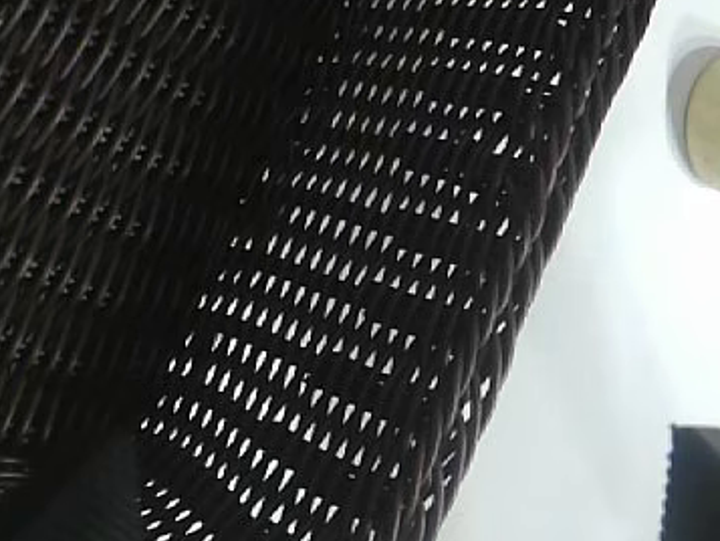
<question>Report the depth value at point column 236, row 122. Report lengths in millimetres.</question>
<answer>Depth: 325 mm.</answer>
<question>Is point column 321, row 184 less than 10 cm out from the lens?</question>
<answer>no</answer>
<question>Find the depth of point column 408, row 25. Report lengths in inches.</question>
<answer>Around 12.5 in.</answer>
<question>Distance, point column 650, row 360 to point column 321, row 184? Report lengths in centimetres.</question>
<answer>Roughly 20.2 cm.</answer>
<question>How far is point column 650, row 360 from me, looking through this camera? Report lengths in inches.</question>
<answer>17.6 in from the camera.</answer>
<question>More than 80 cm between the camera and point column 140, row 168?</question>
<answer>no</answer>
